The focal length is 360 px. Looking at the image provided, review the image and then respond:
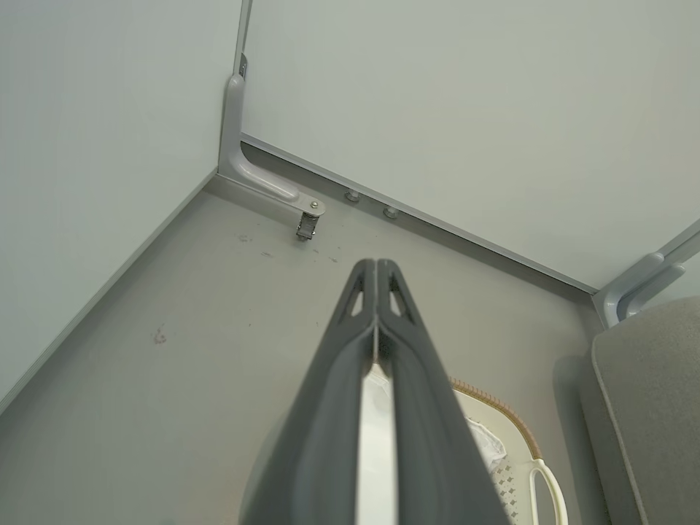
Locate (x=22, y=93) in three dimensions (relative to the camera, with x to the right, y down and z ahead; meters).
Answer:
(-0.218, -0.112, 0.229)

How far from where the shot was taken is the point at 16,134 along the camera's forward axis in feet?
0.784

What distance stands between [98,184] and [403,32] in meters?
0.489

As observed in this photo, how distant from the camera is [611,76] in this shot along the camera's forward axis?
1.747ft

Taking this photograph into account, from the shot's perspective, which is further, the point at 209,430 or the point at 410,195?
the point at 410,195

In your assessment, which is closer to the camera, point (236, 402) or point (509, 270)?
point (236, 402)

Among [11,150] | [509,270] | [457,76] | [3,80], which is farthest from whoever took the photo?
[509,270]

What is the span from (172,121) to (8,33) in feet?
0.757

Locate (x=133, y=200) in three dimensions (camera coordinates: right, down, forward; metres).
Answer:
(-0.256, -0.074, 0.423)

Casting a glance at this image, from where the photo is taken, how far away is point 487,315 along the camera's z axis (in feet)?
2.511

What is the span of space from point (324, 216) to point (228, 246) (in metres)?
0.225

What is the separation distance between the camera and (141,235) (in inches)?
18.95

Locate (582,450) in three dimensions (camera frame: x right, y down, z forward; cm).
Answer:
(42.6, 34.5, 62.6)

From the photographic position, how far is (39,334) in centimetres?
35.5

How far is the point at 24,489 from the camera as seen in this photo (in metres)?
0.364

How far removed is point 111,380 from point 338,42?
60.4cm

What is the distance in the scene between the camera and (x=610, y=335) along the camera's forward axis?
2.005ft

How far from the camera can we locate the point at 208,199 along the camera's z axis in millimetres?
698

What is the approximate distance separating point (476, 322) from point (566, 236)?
0.920ft

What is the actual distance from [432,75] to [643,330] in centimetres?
55.3

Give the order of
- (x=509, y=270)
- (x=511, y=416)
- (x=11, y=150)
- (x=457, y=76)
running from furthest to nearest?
(x=509, y=270)
(x=457, y=76)
(x=511, y=416)
(x=11, y=150)

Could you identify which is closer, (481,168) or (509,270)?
(481,168)

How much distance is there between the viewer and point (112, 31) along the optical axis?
0.279m
